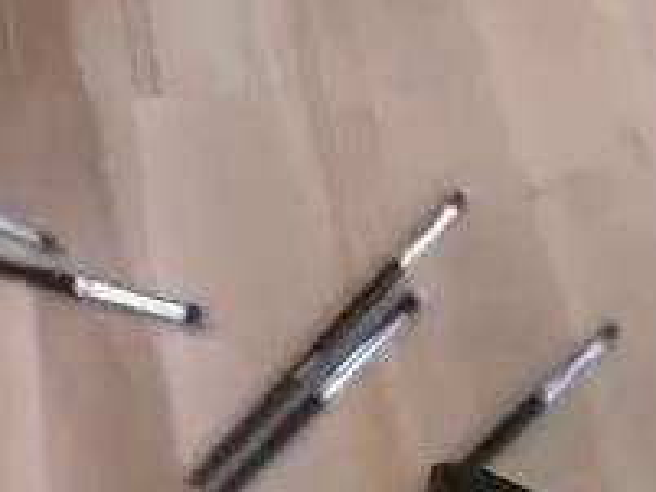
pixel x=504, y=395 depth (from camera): 36.1 cm
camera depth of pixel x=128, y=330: 36.1 cm
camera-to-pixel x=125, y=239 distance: 37.7 cm
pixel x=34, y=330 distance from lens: 35.8 cm
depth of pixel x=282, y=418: 35.0 cm
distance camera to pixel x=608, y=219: 39.4 cm
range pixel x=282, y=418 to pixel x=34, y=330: 9.1 cm
